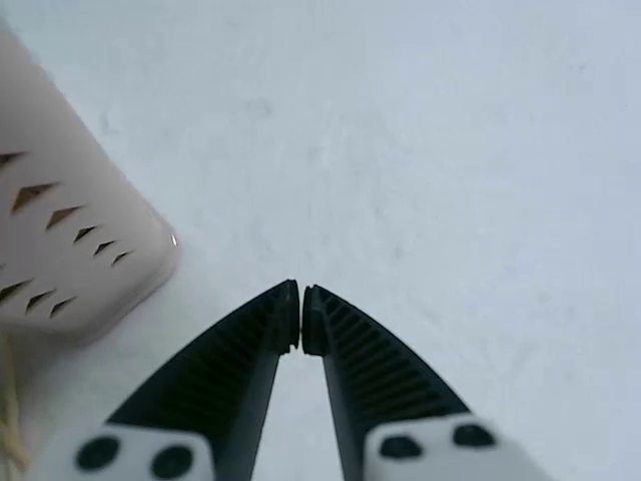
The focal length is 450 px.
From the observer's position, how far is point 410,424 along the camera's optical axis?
80 mm

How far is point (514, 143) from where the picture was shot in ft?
0.85

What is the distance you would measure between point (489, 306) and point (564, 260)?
50 mm

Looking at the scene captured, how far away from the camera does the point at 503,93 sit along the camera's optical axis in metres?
0.27

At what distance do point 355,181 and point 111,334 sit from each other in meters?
0.14

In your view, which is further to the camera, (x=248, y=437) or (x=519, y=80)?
(x=519, y=80)

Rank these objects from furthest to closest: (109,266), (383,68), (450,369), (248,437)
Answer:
1. (383,68)
2. (450,369)
3. (109,266)
4. (248,437)

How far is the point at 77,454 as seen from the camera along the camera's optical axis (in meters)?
0.07

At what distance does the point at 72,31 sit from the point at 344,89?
6.20 inches

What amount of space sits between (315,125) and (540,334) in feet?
0.52

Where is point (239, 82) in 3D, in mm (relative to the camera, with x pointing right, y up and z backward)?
(-51, 89, -255)

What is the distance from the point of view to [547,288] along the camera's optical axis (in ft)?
0.77

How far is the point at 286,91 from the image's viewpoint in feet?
0.84

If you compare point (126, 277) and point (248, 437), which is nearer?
point (248, 437)

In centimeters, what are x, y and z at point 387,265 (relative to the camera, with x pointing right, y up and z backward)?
(2.9, -1.2, -23.0)

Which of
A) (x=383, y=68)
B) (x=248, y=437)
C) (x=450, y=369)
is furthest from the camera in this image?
(x=383, y=68)

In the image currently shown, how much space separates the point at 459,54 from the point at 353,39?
0.07 m

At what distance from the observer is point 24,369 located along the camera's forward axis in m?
0.20

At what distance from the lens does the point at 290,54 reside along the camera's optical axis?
0.26 m

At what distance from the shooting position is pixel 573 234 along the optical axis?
245mm

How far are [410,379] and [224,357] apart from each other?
0.04m

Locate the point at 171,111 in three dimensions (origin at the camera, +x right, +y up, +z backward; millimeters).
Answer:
(-86, 70, -246)

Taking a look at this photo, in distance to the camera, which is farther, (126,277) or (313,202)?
(313,202)
